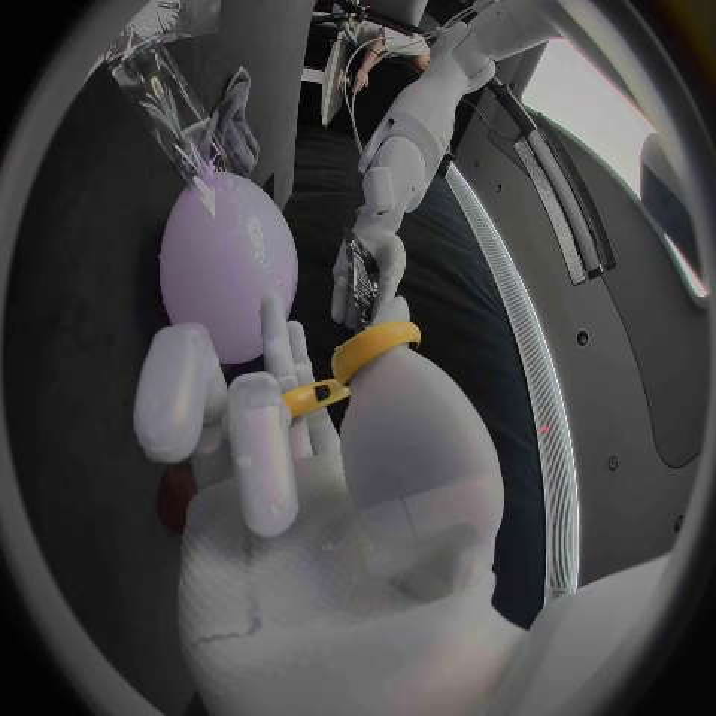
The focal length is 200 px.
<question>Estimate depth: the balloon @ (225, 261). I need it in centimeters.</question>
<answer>Close to 13.9 centimeters.</answer>
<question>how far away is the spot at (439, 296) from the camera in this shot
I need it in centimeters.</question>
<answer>I'd estimate 117.2 centimeters.</answer>
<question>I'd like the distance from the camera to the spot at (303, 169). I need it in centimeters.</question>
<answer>132.5 centimeters or so.</answer>
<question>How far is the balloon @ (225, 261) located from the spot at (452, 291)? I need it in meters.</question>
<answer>Estimated: 1.374 meters.</answer>
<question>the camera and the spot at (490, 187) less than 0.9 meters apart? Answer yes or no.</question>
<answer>no</answer>
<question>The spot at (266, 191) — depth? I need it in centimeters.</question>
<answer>Somewhere near 41.9 centimeters.</answer>
